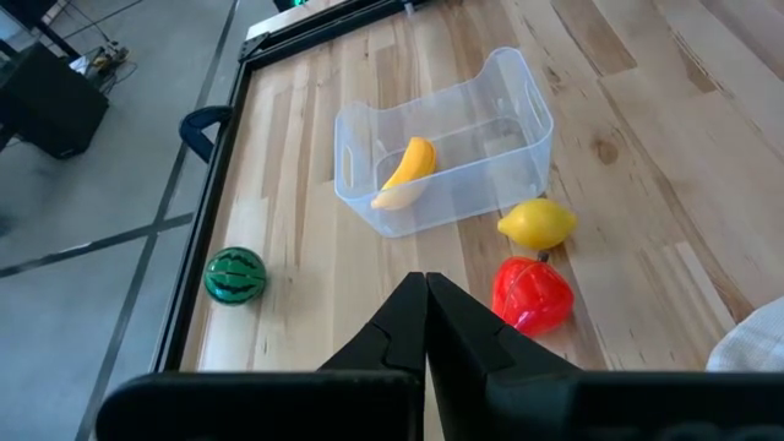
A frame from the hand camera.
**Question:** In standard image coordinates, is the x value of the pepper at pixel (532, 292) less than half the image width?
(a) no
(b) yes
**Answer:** (a)

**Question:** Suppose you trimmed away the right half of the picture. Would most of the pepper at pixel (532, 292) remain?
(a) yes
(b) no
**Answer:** (b)

